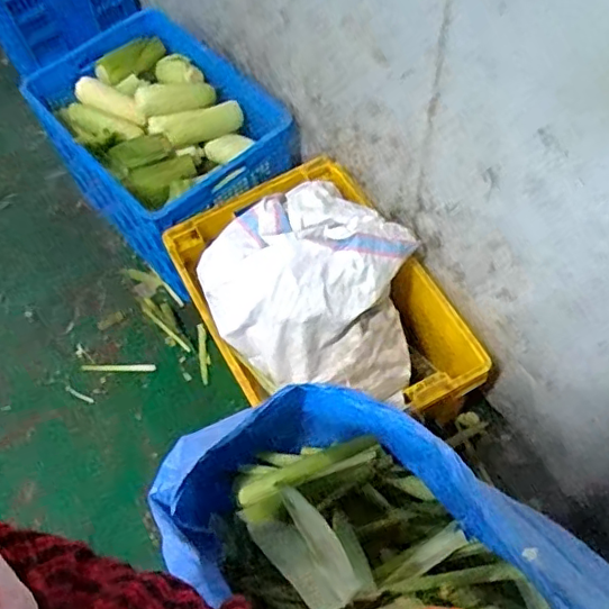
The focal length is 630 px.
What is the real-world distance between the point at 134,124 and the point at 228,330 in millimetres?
758

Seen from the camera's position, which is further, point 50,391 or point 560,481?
point 50,391

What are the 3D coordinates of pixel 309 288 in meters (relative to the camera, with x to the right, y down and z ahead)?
(0.009, -0.025, 1.131)

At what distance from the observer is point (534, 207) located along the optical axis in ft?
3.031

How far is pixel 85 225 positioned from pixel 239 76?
565mm

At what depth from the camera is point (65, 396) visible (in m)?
1.532

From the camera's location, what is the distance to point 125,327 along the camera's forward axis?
160.8cm

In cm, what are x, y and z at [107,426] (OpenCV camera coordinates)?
(-47.0, 29.6, 149.0)

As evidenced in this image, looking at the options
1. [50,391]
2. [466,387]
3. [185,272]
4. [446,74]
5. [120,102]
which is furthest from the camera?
[120,102]

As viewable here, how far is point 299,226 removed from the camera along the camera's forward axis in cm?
118.1

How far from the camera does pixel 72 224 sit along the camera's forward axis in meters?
1.749

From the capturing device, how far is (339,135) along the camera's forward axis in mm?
1375

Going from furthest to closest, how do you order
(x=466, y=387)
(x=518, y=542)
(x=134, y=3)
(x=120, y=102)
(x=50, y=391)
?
(x=134, y=3), (x=120, y=102), (x=50, y=391), (x=466, y=387), (x=518, y=542)

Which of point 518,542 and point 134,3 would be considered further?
point 134,3

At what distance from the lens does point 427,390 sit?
1.116 metres

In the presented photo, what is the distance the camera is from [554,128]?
33.07 inches

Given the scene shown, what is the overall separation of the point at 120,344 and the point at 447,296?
2.701 feet

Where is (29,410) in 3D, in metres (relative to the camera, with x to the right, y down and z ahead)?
(-0.665, 0.262, 1.520)

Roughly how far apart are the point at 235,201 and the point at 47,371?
634 mm

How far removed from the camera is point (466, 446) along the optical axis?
1338mm

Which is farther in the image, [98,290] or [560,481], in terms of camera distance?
[98,290]

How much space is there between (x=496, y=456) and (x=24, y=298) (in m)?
1.232

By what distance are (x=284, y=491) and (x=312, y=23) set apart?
0.957 metres
